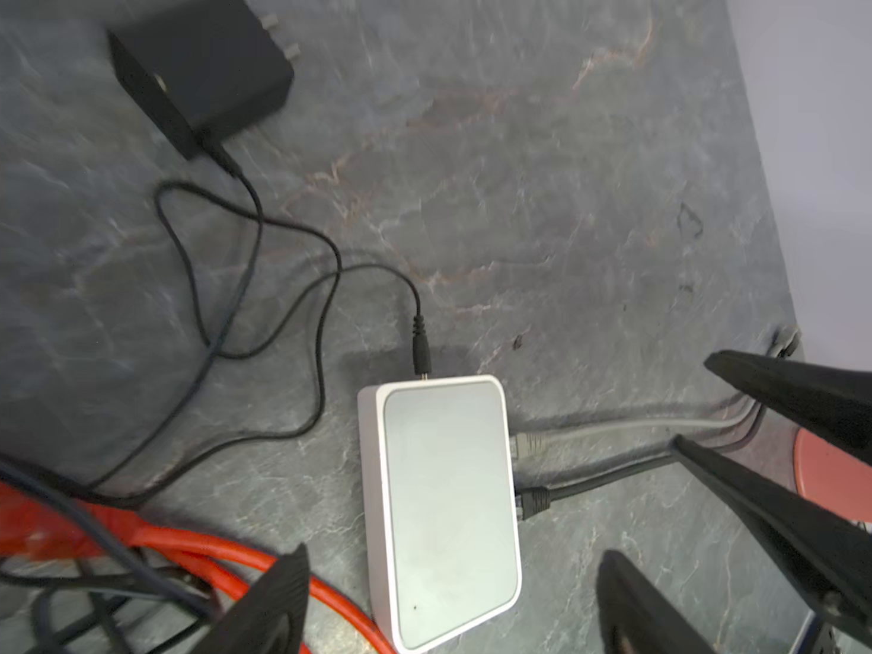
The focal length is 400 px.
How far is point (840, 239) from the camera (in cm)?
52.1
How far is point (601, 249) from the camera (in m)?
0.30
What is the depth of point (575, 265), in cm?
27.9
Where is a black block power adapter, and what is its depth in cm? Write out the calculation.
Position in the image: (202, 67)
Opposite edges: (136, 102), (264, 28)
Size in pixels = √((264 - 136)² + (102 - 28)²) = 148 px
Actual size ≈ 5.3 cm
Depth = focal length · actual size / size in pixels = 400 · 5.3 / 148 = 14.3 cm
